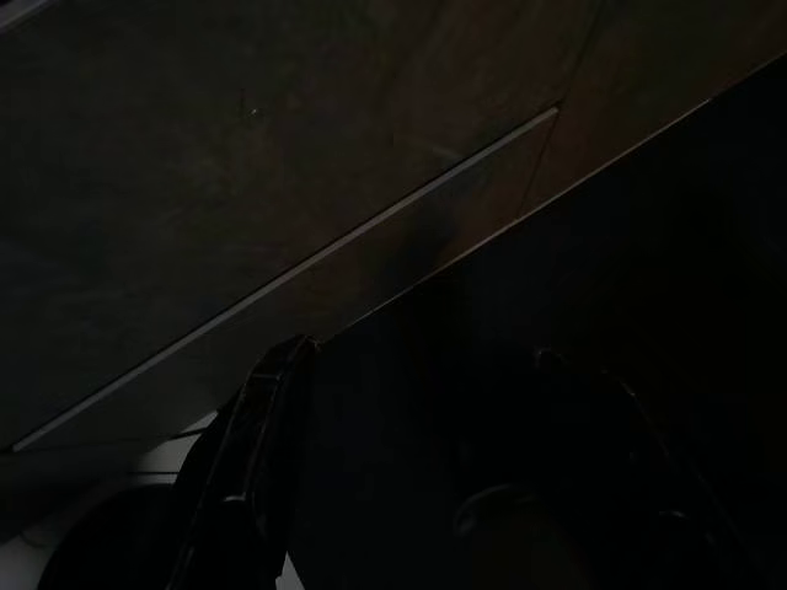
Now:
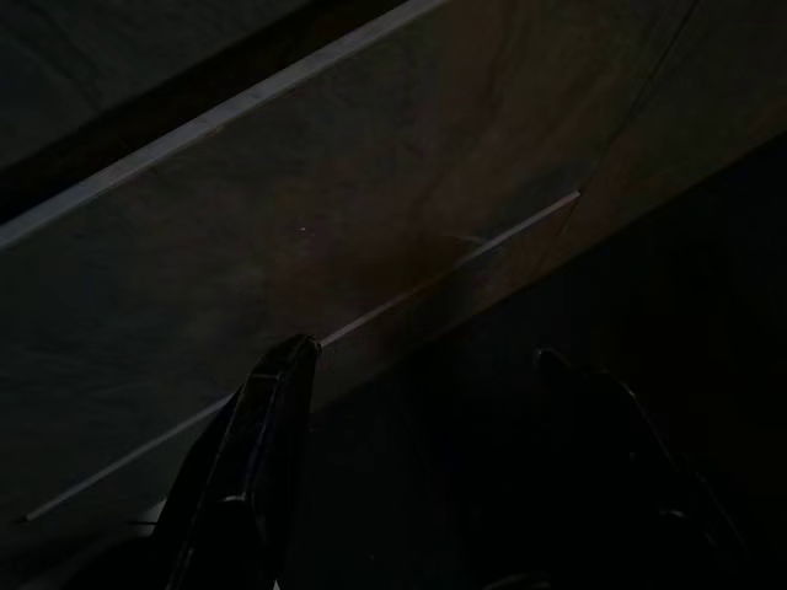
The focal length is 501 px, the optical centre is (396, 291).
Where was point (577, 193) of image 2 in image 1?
[555, 110]
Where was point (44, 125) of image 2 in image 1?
out of view
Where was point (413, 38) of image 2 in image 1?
out of view
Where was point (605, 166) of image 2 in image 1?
[582, 76]
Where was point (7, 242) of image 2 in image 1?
out of view
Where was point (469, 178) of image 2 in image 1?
[432, 70]
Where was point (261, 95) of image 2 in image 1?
out of view
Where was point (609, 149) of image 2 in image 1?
[584, 53]
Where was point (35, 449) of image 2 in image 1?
[2, 362]
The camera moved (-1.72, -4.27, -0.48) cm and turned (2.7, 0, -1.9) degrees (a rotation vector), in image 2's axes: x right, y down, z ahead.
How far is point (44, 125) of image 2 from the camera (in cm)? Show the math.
Match in image 1: out of view, so can't triangulate
Depth by eye: about 12.4 cm
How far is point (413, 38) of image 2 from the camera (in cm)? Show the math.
Match in image 1: out of view, so can't triangulate
Depth by eye: about 16.4 cm
